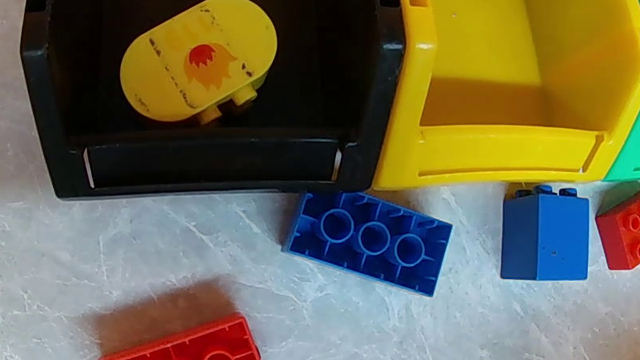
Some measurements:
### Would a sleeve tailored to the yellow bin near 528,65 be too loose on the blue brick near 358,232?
Yes.

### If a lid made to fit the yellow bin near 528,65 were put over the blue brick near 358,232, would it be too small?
No.

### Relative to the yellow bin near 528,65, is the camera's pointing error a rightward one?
No.

